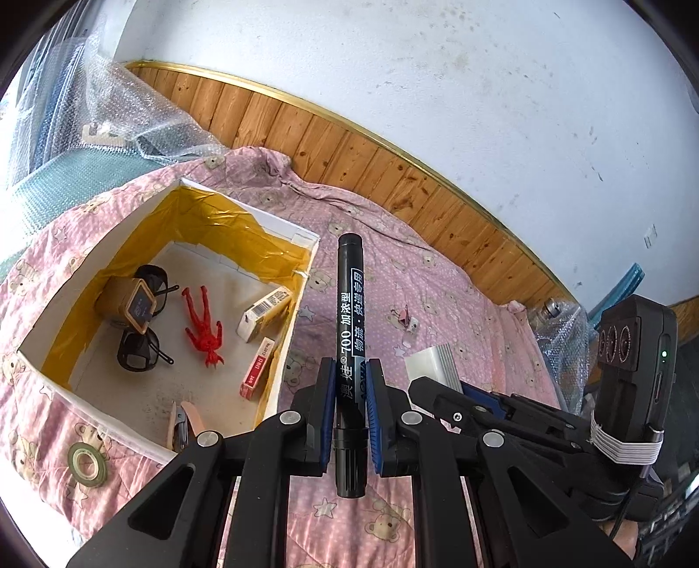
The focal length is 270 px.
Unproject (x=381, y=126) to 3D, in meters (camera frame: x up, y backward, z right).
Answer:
(0.416, -0.563, 0.077)

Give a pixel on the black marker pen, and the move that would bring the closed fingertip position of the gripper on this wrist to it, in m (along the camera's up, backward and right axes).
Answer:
(350, 350), offset (0.010, 0.010, 0.000)

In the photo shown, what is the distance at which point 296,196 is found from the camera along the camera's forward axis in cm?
63.9

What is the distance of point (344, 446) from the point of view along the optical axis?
0.102m

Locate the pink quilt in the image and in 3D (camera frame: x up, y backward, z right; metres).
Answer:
(459, 306), at (-0.028, -0.695, 0.300)

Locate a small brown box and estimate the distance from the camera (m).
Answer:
[129, 302], 0.204 m

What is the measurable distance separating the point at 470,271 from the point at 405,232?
0.865ft

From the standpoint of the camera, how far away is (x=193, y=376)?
0.865 feet

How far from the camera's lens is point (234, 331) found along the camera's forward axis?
330mm

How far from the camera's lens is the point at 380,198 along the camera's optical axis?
2.242 ft

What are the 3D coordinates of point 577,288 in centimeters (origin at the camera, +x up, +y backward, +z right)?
(3.1, -77.9, 90.2)

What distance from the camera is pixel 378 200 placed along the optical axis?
27.06 inches

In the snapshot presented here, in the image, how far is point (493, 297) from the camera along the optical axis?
84.9 cm

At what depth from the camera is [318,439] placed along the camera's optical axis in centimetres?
7.2

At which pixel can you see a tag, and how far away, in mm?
(404,317), 528 mm

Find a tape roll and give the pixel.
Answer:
(88,463)

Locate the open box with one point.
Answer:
(302, 280)

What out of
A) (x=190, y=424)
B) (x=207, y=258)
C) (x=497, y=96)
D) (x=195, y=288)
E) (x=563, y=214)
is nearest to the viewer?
(x=190, y=424)

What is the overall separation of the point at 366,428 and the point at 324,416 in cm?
3.5

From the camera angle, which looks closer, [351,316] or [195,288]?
[351,316]

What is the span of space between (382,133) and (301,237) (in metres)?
0.418

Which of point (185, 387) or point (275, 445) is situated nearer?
point (275, 445)

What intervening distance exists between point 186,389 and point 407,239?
63.6 centimetres
